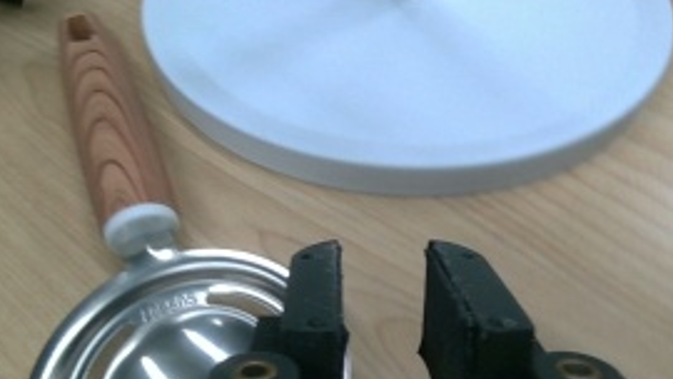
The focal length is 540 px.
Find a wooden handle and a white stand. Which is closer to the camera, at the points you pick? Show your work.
Wooden handle: pixel (123, 173), depth ≈ 14.7 cm
White stand: pixel (395, 83), depth ≈ 18.5 cm
Compare the depths: 14.7 < 18.5
Closer to the camera: wooden handle
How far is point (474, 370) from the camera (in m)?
0.076
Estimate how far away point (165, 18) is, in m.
0.203
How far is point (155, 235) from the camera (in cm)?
14.5
